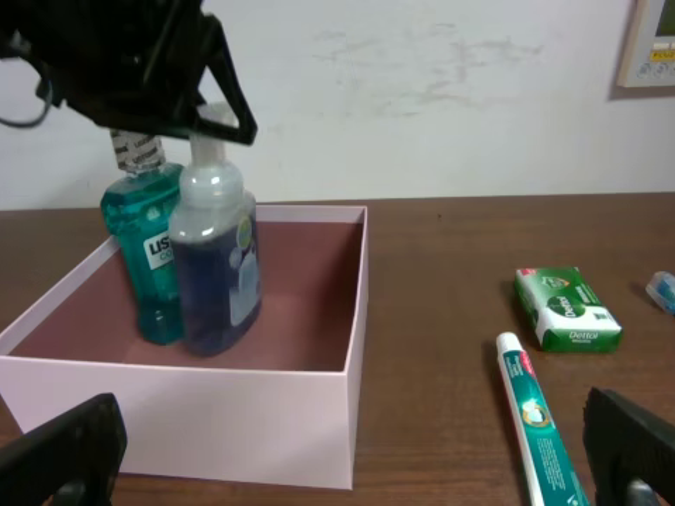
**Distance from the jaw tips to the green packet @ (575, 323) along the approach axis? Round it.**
Approx. 22 centimeters

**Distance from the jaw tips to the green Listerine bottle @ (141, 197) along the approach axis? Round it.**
Approx. 23 centimeters

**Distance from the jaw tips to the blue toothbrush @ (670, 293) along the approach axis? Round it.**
Approx. 27 centimeters

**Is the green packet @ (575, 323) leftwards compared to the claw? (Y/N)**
N

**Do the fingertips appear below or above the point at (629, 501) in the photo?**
Above

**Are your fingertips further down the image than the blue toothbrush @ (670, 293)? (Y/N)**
Y

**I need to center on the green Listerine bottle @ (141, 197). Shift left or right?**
Left

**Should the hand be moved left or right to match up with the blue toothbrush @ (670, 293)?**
Right

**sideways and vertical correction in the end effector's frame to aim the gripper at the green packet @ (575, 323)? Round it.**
Right 17 centimeters, down 12 centimeters

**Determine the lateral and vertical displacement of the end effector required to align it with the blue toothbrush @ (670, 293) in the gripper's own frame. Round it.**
Right 28 centimeters, down 12 centimeters

